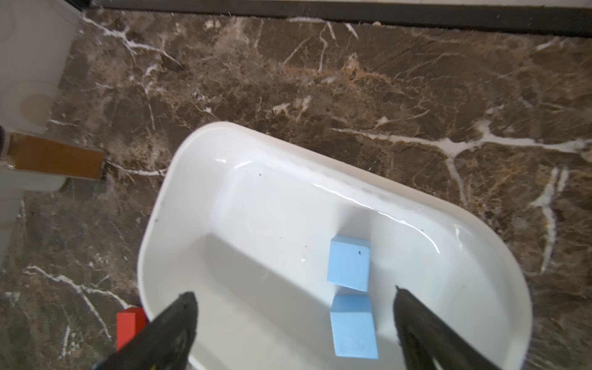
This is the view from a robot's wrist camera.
Input: Are the gripper and the white dish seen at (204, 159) aligned to within 43 millimeters? Answer yes or no.
Output: no
Input: how far forward must the claw go to be level with the white dish
Output: Approximately 115 millimeters.
